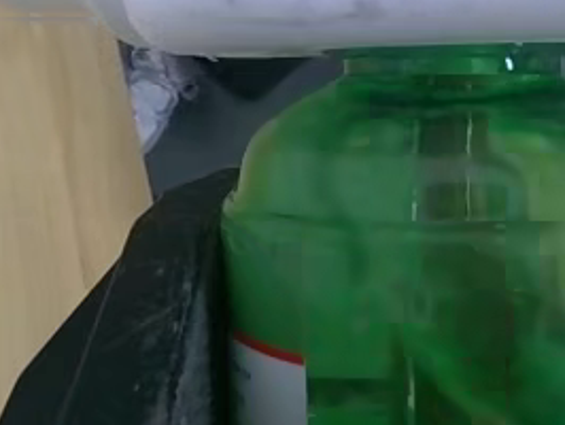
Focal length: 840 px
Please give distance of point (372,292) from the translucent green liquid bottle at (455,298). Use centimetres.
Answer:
Estimated: 0.7 cm.
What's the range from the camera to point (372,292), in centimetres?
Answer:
It's about 6.7 cm away.
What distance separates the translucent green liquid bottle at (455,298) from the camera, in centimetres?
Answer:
About 6.6 cm from the camera.
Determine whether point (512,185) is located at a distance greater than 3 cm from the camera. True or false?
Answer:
true
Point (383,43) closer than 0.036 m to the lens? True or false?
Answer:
false
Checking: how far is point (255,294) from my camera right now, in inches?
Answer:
Point (255,294) sits about 2.9 in away.
